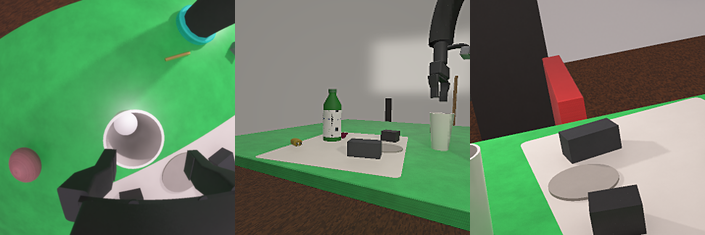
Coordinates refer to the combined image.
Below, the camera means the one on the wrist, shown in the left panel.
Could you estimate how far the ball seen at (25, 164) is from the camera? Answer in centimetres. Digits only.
22.1
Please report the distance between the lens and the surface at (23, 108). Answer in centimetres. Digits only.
26.6
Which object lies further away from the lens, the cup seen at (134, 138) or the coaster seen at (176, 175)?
coaster
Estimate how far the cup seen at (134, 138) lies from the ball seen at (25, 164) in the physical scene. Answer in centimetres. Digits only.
19.4
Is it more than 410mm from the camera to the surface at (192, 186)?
No
